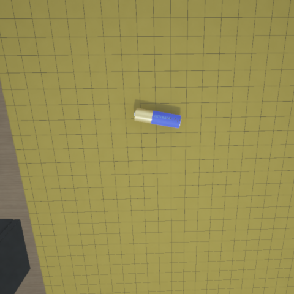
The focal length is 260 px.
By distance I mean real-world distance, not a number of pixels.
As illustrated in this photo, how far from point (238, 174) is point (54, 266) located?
27.9 cm

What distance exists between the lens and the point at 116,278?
1.218ft

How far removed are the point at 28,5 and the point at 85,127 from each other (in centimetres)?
13.1

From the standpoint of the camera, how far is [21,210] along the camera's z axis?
4.354 ft

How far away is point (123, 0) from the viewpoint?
25.6cm

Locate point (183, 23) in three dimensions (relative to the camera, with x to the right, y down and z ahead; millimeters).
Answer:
(38, -125, 260)

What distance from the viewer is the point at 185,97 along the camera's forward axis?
28.4 centimetres

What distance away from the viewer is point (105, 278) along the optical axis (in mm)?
372

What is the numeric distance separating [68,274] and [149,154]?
21.4 centimetres

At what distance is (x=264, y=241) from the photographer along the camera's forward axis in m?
0.342

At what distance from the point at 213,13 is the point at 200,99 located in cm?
8.8

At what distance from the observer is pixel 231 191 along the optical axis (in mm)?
320

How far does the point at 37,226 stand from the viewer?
1.138 ft

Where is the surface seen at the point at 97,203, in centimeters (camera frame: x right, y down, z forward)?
(-6.1, 7.2, 33.2)

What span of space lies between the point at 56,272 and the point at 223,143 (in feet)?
0.950

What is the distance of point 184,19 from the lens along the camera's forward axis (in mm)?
258

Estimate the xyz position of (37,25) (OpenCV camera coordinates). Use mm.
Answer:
(-109, -122, 267)
